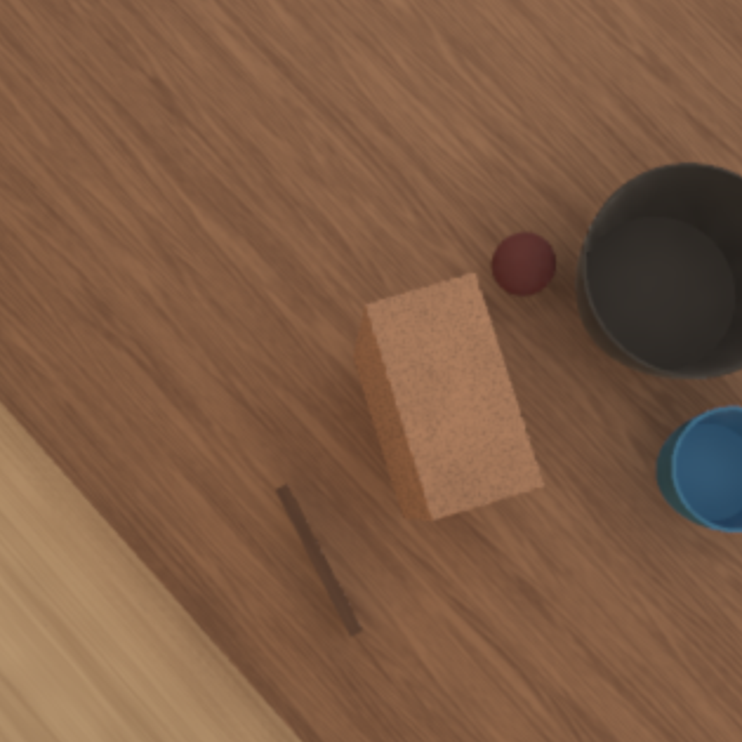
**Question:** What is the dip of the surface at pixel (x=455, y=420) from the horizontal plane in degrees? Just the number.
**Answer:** 0

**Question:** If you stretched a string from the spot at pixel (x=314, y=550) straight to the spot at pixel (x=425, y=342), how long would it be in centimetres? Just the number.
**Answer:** 25

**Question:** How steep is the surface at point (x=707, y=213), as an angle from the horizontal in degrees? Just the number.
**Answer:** 75

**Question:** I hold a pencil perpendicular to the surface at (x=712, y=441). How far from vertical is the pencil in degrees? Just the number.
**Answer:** 0

